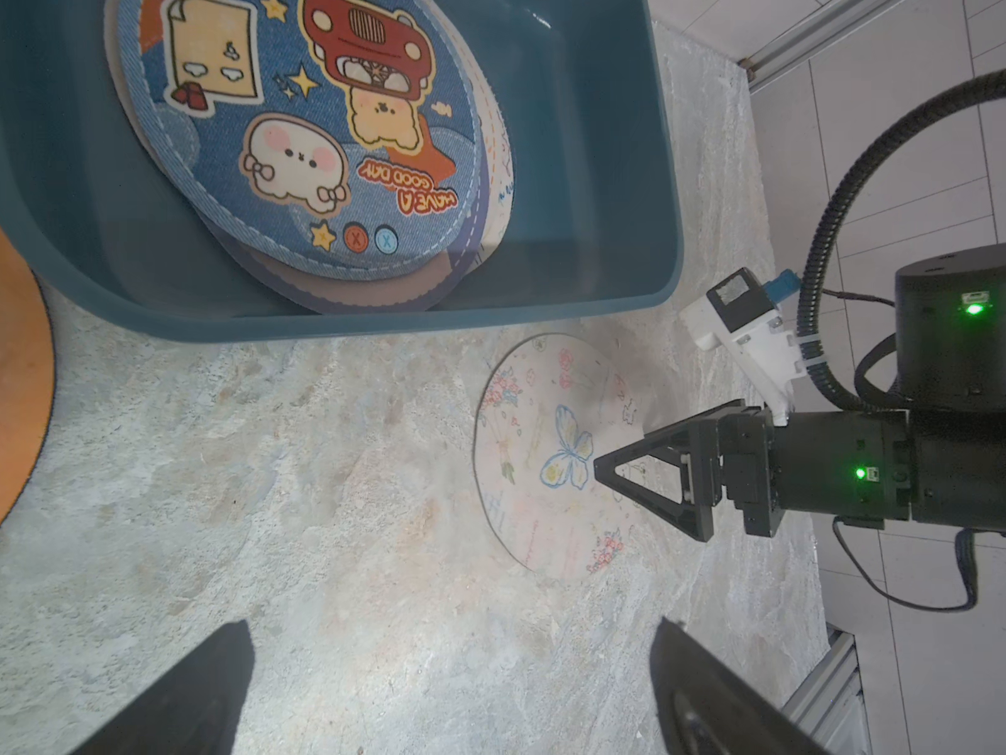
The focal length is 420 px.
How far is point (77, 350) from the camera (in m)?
0.174
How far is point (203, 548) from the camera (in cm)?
19.2
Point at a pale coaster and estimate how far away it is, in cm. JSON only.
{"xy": [559, 413], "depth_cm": 31.5}
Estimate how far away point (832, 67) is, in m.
0.506
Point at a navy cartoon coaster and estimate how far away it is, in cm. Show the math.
Position in the image: (307, 108)
Edges: (146, 140), (483, 140)
Size in pixels = 483 - 146 = 337 px
Actual size: about 17.6 cm
Distance from the camera = focal length * actual size / size in pixels = 420 * 17.6 / 337 = 21.9 cm
